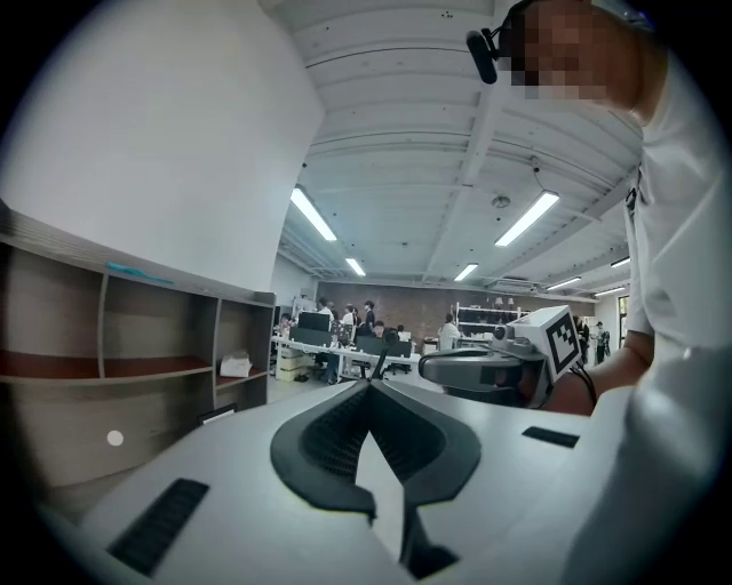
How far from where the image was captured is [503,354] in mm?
167

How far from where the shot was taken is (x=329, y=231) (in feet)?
7.794

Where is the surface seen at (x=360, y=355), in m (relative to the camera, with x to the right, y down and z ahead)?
(-0.072, 0.942, 2.485)

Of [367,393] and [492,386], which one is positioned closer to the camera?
[367,393]

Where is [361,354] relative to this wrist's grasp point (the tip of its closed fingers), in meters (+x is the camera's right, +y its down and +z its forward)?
(-0.063, 0.872, 2.380)

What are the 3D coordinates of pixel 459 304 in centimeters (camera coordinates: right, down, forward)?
(256.3, 31.3, 437.6)

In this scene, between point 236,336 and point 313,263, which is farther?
point 313,263

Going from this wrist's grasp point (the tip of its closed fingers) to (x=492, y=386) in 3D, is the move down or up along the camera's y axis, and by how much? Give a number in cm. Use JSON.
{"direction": "down", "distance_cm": 4.3}

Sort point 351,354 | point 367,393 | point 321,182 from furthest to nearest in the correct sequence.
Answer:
1. point 351,354
2. point 321,182
3. point 367,393

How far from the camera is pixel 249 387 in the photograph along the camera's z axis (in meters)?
0.620

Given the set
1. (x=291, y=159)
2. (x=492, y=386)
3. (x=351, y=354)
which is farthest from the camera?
(x=351, y=354)

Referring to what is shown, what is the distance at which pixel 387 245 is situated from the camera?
3.557 metres

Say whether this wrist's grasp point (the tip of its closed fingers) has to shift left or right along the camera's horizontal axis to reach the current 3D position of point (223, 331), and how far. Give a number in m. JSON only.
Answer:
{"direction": "left", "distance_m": 0.553}

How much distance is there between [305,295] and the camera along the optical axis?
14.989ft

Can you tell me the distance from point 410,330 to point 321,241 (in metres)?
3.165

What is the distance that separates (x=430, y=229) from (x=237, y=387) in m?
3.136

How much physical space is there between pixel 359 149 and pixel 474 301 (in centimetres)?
458.0

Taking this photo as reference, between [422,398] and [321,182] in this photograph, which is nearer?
[422,398]

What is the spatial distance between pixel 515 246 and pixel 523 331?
3893 millimetres

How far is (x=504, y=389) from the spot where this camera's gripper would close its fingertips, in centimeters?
14.9

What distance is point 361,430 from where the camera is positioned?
91 mm

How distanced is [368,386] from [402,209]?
105.46 inches

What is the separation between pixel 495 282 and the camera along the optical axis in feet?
13.532

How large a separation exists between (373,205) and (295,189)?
3.967ft

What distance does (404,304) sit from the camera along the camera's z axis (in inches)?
180.24

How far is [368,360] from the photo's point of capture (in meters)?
2.462

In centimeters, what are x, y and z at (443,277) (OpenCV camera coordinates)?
(202.7, -42.1, 426.6)
